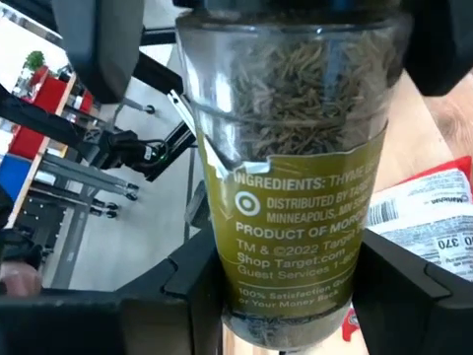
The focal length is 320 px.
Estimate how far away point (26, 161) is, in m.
2.621
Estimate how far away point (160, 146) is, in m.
0.748
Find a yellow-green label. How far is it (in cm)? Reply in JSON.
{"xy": [289, 211], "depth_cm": 6.3}
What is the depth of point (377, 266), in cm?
7.8
